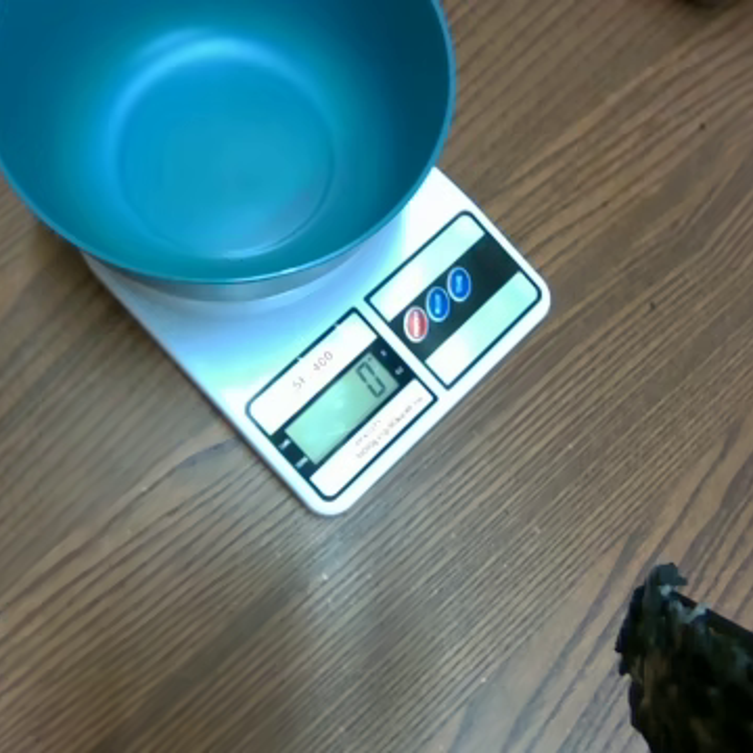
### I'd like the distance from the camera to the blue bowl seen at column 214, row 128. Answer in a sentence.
The blue bowl appears at a camera distance of 0.297 m.

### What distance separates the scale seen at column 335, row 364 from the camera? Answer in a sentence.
The z-distance from the camera to the scale is 0.297 m.

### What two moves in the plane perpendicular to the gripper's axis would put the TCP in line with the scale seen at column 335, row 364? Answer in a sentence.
The in-plane displacement from the gripper axis to the scale seen at column 335, row 364 amounts to 0.010 m right and 0.053 m down.

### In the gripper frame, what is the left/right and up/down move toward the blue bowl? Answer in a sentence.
The lateral and vertical move bringing the gripper in line with the blue bowl is 0.043 m left and 0.040 m up.

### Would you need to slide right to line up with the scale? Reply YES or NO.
YES.

